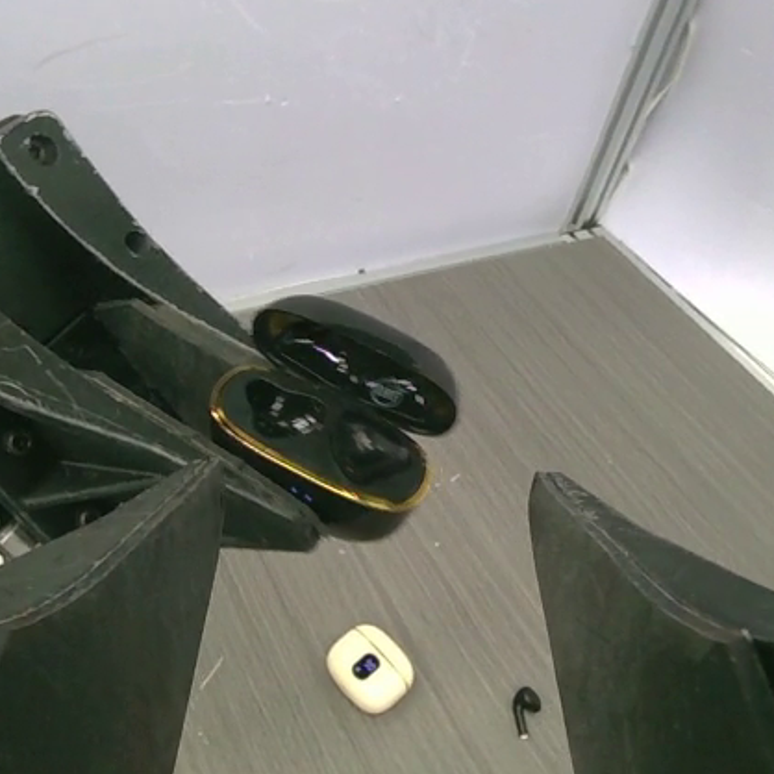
1. Find the real distance, not the image one, between the lid at pixel 319,339 and the black earbud at pixel 524,700. (Unit: millimetres)
386 mm
2. Tell me how wide the black charging case at pixel 319,421 is. (Unit: millimetres)
50 mm
3. how long is the lid at pixel 319,339
(Unit: millimetres)
50 mm
4. Distance of the black charging case at pixel 319,421 from the lens? (Unit: millimetres)
168 mm
5. I'd like to know the width of the lid at pixel 319,339. (Unit: millimetres)
19 mm
6. How far from the camera would you say the lid at pixel 319,339 is? (Unit: millimetres)
169 mm
